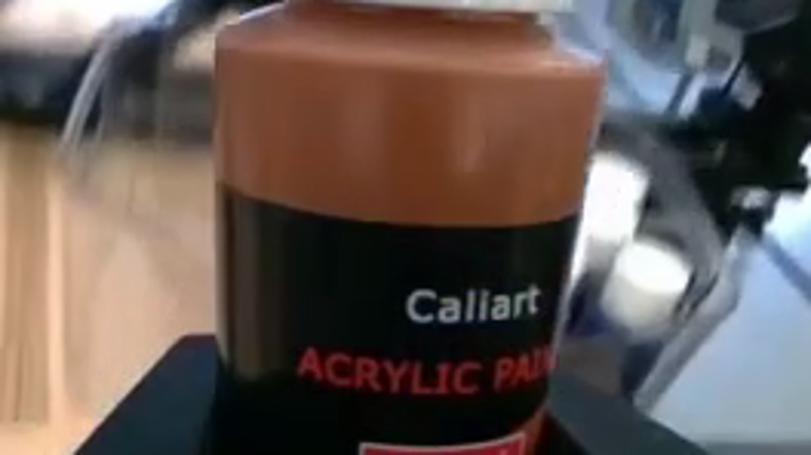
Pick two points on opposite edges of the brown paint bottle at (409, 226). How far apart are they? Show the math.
True size ≈ 2.8 cm
Opposite edges: (222, 223), (572, 229)
Apparent size = √((572 - 222)² + (229 - 223)²) = 350 px
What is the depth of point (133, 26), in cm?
45.8
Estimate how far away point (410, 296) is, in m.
0.075
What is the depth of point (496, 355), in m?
0.079
